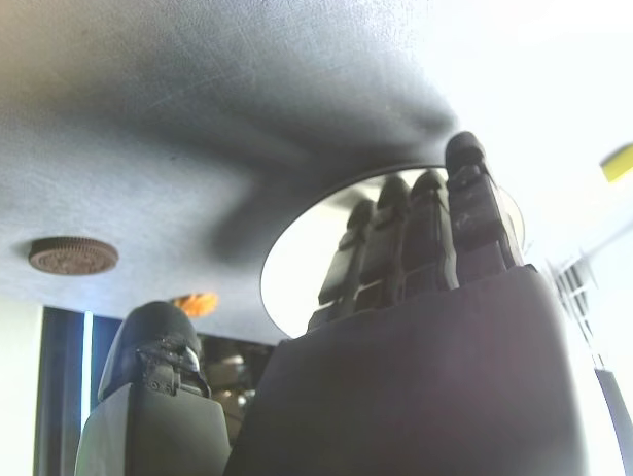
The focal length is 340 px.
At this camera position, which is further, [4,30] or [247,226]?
[247,226]

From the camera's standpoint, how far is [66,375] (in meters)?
0.513

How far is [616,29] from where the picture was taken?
0.135m

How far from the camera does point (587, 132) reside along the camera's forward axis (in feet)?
0.642

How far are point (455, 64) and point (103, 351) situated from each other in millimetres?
668

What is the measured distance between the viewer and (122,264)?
245mm

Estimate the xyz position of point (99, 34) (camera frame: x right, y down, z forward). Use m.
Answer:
(-0.061, -0.057, 0.102)

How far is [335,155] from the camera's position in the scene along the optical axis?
17.5 cm

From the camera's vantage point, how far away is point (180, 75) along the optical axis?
12.0 cm

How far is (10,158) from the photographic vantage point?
0.138 meters

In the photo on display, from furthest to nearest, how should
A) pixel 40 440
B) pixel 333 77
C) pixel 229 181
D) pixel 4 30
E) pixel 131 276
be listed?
pixel 40 440 > pixel 131 276 > pixel 229 181 > pixel 333 77 > pixel 4 30

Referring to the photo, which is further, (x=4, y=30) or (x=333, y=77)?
(x=333, y=77)

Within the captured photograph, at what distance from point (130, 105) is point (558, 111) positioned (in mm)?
201

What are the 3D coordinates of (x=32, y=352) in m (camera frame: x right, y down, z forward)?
(-0.400, 0.162, 0.494)

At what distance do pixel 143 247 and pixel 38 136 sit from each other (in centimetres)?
10.7

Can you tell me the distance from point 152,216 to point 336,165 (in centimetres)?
10.5

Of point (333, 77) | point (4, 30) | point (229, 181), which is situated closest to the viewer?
point (4, 30)

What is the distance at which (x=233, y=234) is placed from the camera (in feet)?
0.764

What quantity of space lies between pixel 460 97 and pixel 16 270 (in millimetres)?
274

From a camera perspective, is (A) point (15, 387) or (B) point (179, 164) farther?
(A) point (15, 387)

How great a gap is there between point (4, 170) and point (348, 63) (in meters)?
0.142

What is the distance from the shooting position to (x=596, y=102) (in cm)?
17.2

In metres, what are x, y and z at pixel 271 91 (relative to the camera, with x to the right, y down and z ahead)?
(-0.017, -0.055, 0.133)
